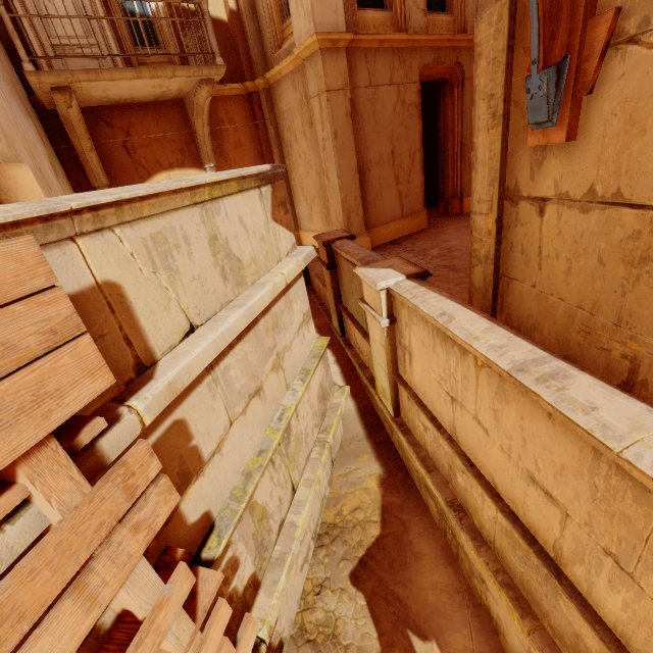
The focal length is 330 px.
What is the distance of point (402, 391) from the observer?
3799 millimetres

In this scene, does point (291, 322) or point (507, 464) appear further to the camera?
point (291, 322)

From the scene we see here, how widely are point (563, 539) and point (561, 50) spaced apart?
2.58 meters

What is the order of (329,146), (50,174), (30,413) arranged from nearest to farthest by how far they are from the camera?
(30,413)
(50,174)
(329,146)

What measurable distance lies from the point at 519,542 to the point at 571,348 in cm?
135

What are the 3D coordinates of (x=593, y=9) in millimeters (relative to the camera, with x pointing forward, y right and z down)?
(1527, 1248, -1482)

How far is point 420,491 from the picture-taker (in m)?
4.14

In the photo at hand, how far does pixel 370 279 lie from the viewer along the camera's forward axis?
341 cm

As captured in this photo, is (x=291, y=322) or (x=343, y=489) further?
(x=343, y=489)

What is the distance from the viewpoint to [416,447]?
3.66m

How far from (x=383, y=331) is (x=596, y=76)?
2.47 metres

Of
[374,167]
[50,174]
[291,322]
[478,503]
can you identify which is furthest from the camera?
[374,167]

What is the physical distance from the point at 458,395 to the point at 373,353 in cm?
172

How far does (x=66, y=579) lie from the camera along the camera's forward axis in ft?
3.68

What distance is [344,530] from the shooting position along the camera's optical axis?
4.00 m

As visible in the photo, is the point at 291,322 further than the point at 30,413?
Yes

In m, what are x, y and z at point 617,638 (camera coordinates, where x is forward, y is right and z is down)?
(1.62, 1.44, 1.54)

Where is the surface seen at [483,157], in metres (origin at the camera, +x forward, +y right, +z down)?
(2.40, 1.15, -1.24)

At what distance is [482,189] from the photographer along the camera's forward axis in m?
2.50

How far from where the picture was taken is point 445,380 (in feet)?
8.87

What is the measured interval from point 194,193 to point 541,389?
2348mm

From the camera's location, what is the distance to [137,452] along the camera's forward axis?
1.40m

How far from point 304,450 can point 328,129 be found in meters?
6.96
